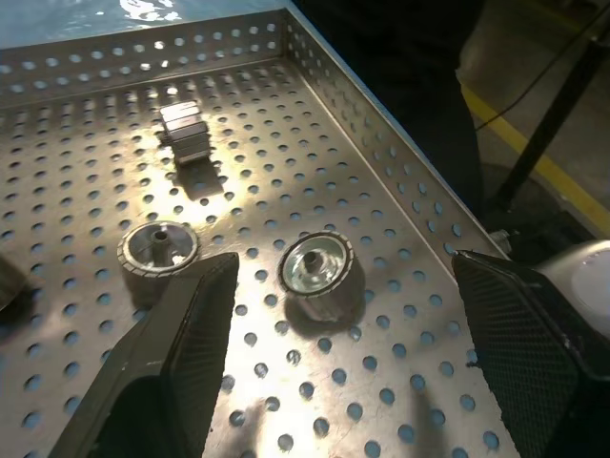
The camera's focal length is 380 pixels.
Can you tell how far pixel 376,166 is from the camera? Around 221mm.
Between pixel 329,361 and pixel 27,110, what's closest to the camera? It looks like pixel 329,361 is nearer.
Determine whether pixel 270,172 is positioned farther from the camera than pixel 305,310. Yes
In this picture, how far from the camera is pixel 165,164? Depth: 227mm.
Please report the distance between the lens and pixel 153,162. Close to 228mm.
